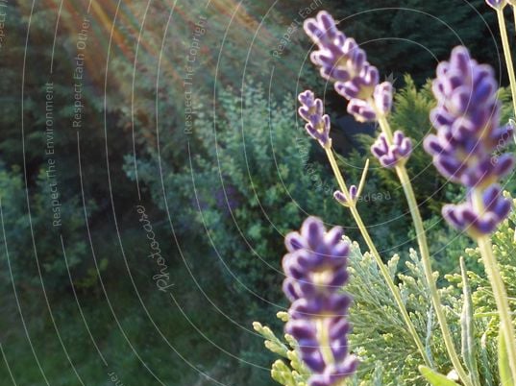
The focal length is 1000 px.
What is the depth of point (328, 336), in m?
0.277
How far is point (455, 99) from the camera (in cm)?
25.4
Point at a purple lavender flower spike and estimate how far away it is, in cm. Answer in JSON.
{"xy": [471, 142], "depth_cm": 25.7}
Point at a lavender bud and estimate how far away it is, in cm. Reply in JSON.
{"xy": [319, 301], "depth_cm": 27.2}
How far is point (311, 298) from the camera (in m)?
0.271
